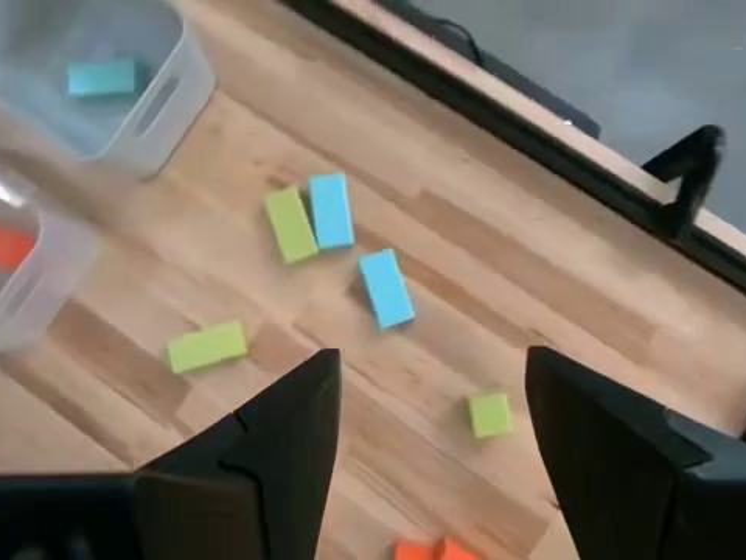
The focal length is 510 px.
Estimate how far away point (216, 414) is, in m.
0.428
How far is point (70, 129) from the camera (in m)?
0.450
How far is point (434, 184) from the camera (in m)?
0.434
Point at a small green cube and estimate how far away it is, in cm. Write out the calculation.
Pixel: (490, 411)
Edges: (486, 392), (495, 436)
Span in pixels = √((495 − 486)² + (436 − 392)²) = 45 px
Actual span ≈ 3.4 cm
Depth = focal length × actual span ÷ span in pixels = 510 × 3.4 ÷ 45 = 38.5 cm
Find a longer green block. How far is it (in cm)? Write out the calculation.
Pixel: (207, 346)
Edges: (166, 359), (246, 335)
Span in pixels = √((246 − 166)² + (359 − 335)²) = 84 px
Actual span ≈ 6.9 cm
Depth = focal length × actual span ÷ span in pixels = 510 × 6.9 ÷ 84 = 41.9 cm
